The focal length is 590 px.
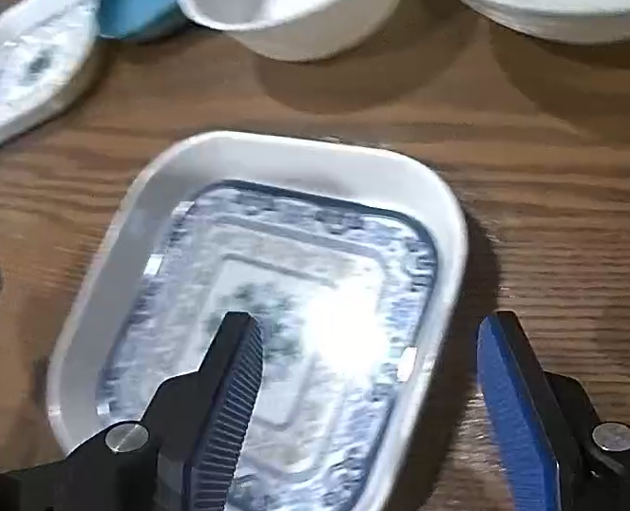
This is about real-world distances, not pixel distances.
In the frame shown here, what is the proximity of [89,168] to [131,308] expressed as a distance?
0.329 feet

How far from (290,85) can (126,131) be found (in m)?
0.098

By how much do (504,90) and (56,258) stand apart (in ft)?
0.752

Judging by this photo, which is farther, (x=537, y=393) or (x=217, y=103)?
(x=217, y=103)

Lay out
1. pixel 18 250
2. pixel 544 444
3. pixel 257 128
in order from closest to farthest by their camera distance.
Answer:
pixel 544 444
pixel 257 128
pixel 18 250

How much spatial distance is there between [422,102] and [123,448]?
0.193m

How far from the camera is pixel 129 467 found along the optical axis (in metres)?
0.076

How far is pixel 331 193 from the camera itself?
0.748 ft

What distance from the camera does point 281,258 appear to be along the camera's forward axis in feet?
0.737

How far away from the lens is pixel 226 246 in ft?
0.780

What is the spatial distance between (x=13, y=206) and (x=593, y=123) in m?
0.311

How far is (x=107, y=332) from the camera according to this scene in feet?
0.783

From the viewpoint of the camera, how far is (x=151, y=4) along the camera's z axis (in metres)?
0.347

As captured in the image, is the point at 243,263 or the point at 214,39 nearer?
the point at 243,263

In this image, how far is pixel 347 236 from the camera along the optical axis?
0.218 meters

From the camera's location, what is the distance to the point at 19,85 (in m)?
0.375

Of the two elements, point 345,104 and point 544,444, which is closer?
point 544,444

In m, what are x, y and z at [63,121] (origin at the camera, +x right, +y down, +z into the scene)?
(-0.158, -0.078, 0.333)

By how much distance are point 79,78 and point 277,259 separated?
7.95 inches

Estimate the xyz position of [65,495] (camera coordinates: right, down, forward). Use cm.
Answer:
(-3.4, 3.3, 7.0)

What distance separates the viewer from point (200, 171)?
25.0 centimetres

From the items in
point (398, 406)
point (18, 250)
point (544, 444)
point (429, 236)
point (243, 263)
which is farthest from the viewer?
point (18, 250)

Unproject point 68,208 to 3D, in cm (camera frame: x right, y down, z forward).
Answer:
(-13.2, -2.2, 29.4)
